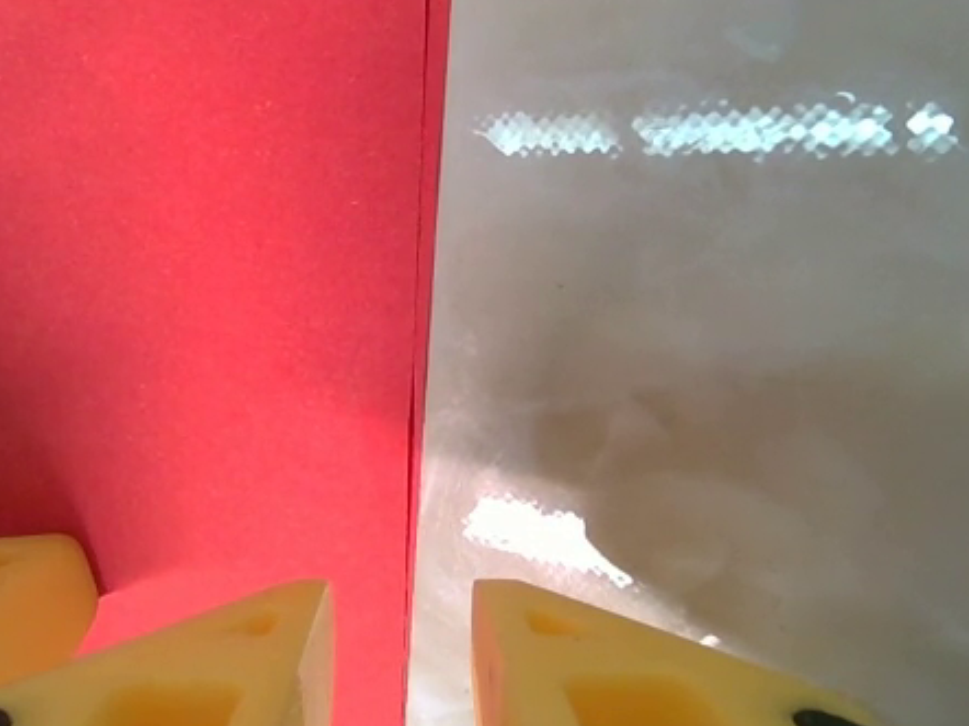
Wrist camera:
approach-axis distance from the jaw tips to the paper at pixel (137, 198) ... 3.4cm
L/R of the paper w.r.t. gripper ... Left
